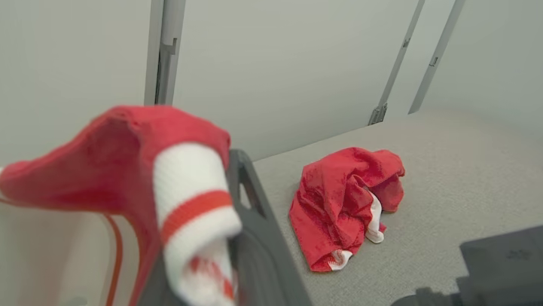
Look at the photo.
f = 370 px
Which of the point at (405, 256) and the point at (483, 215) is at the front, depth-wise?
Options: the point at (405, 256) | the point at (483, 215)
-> the point at (405, 256)
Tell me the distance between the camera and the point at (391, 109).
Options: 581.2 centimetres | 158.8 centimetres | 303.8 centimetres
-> 158.8 centimetres
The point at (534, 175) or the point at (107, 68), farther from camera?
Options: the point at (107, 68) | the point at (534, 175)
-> the point at (534, 175)
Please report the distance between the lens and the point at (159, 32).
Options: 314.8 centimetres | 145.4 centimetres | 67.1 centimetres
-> 67.1 centimetres
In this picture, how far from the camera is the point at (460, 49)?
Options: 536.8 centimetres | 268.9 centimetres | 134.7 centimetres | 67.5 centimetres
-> 134.7 centimetres
